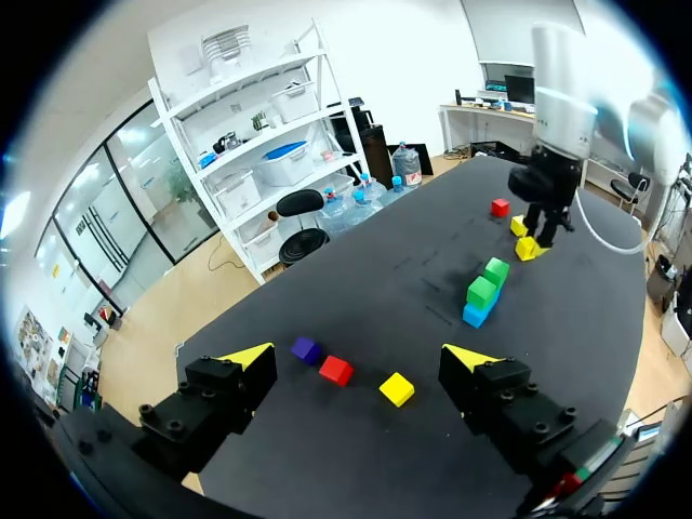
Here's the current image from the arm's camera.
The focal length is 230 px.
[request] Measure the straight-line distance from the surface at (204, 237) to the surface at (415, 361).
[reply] Approximately 3.36 meters
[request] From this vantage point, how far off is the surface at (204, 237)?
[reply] Approximately 2.72 meters
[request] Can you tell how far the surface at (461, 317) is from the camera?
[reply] Approximately 0.31 meters
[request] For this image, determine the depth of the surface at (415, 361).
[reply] Approximately 0.28 meters
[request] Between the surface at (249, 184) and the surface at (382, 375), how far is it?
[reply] Approximately 1.39 meters
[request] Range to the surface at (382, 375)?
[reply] Approximately 0.28 meters
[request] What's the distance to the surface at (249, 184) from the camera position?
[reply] Approximately 1.27 meters
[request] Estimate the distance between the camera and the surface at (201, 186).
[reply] Approximately 1.07 meters
